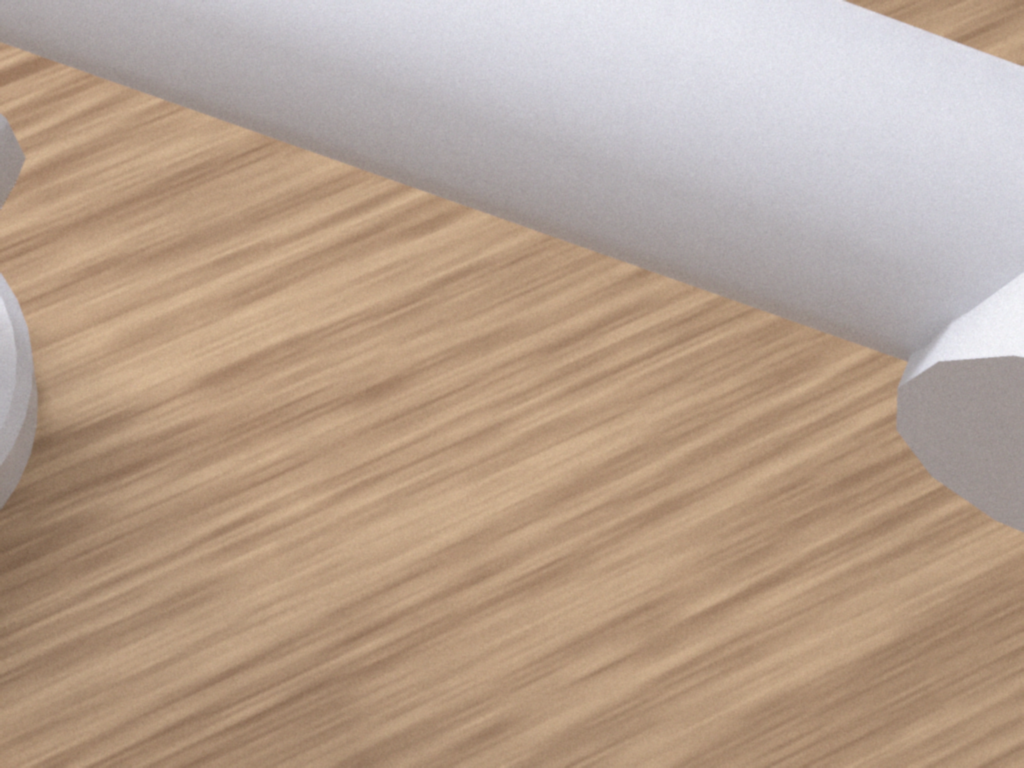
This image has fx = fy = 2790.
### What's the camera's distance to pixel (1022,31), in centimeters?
Approx. 85.2 cm.

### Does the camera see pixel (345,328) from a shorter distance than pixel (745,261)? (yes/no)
No.

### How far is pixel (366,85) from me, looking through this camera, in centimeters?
Approx. 48.4 cm.

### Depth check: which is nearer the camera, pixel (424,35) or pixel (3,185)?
Pixel (424,35).

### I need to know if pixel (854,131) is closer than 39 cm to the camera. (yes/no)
No.

